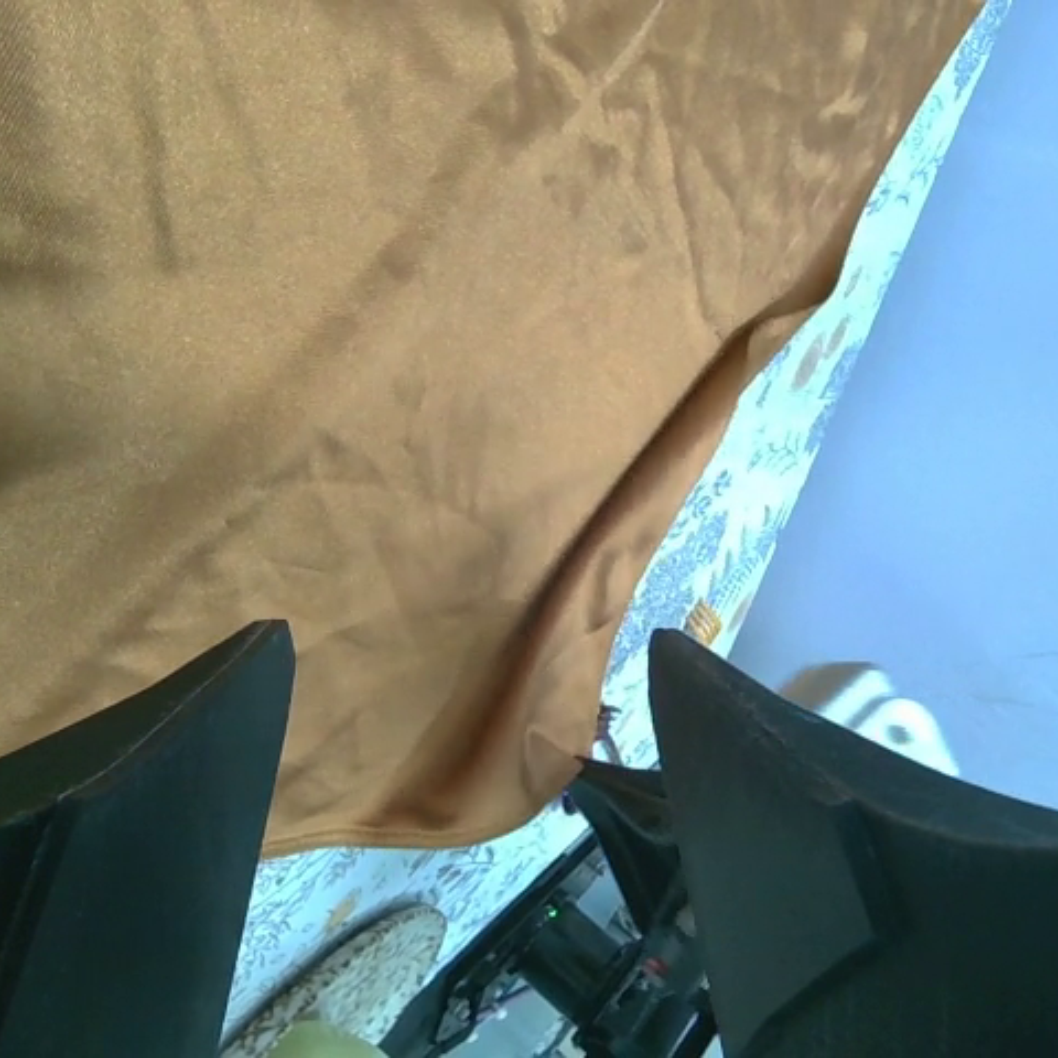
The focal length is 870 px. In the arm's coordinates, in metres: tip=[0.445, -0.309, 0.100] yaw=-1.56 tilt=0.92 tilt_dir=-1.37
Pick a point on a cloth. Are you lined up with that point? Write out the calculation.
Cloth: pixel (351, 320)
Where the gripper would land if lowered vertically: (187, 474)
Gap right in the picture ≈ 0.049 m
Gap up in the picture ≈ 0.016 m
Picture right, in the arm's axes = (cos(yaw), sin(yaw)) = (cos(-1.56), sin(-1.56)) = (0.011, -1.000)
Picture up, in the arm's axes = (-sin(yaw), cos(yaw)) = (1.000, 0.011)
Move = gap right × picture right + gap up × picture up = 0.049 × (0.011, -1.000) + 0.016 × (1.000, 0.011) = (0.017, -0.049) m
Goal = tip + move = (0.445, -0.309) + (0.017, -0.049) = (0.462, -0.358) m
Length of the move = √(0.017² + (-0.049)²) = 0.052 m
Lined up (within 0.02 m)? 0.052 ≥ 0.02, so no
